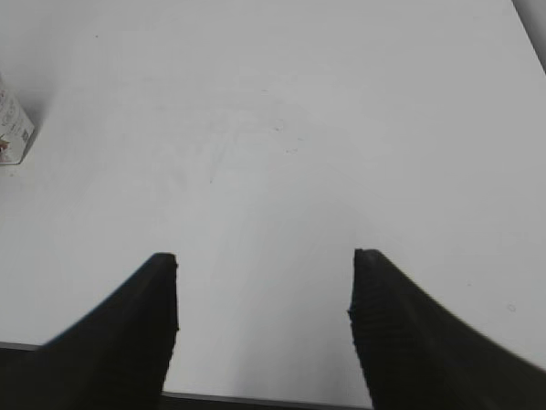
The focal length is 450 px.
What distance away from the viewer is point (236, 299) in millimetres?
363

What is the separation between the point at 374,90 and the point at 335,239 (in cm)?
20.7

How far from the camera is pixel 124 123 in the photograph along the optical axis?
467mm

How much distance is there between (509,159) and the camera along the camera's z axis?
1.512 ft

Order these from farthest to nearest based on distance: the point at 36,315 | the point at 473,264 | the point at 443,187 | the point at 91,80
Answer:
the point at 91,80, the point at 443,187, the point at 473,264, the point at 36,315

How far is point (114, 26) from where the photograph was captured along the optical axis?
55.9 cm

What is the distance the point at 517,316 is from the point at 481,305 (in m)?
0.028

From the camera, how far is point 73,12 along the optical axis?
0.573 metres

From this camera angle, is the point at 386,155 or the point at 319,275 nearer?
the point at 319,275

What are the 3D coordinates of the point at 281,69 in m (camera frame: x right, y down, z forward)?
(0.010, -0.160, 0.527)

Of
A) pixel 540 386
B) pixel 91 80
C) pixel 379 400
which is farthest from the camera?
pixel 91 80

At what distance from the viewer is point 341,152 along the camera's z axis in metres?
0.457

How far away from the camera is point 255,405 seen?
334mm

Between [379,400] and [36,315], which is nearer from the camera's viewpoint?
[379,400]

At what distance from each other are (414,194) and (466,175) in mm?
61

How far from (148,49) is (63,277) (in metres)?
0.299

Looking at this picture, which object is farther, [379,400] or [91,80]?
[91,80]

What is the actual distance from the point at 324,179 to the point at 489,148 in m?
0.181

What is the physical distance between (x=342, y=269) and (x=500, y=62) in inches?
14.24

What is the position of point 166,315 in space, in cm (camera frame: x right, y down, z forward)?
(-2.5, 2.6, 10.8)

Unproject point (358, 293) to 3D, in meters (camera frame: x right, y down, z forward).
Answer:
(0.021, 0.022, 0.114)

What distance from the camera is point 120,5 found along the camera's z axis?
586mm

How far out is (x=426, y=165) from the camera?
451mm
